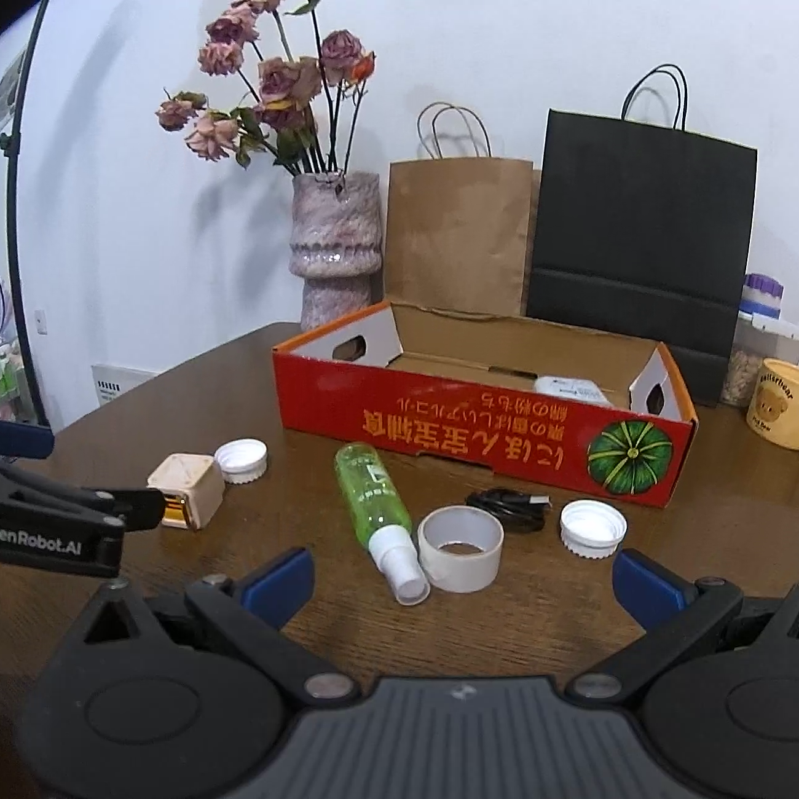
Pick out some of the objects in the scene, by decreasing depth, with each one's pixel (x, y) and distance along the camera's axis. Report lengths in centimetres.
brown paper bag: [458, 238]; 55.9 cm
flower vase: [336, 237]; 54.6 cm
black paper bag: [643, 230]; 45.6 cm
red cardboard box: [405, 378]; 32.5 cm
white plastic cap: [239, 461]; 30.3 cm
black coiled cable: [517, 511]; 28.1 cm
white plastic cap: [590, 528]; 26.7 cm
white tape roll: [477, 528]; 26.0 cm
beige cube: [193, 485]; 24.5 cm
green spray bottle: [381, 523]; 24.3 cm
white plastic cap: [392, 549]; 22.8 cm

